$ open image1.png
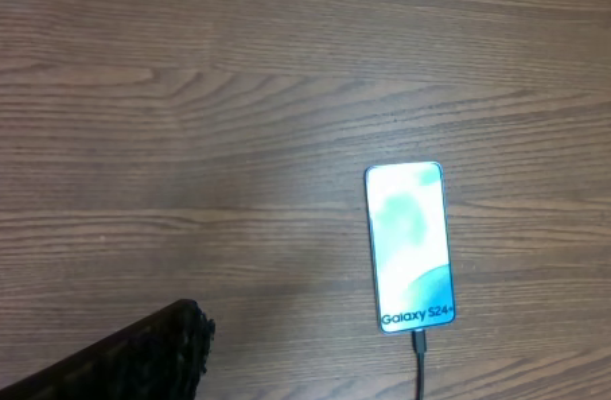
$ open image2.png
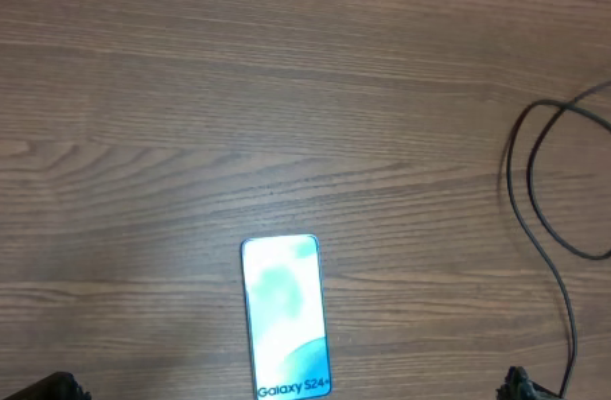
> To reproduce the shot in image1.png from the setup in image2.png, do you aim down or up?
down
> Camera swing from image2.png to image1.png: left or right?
left
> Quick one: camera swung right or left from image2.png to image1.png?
left
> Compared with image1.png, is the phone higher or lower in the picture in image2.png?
lower
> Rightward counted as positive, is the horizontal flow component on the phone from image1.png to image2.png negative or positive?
negative
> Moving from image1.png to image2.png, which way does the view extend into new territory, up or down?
up
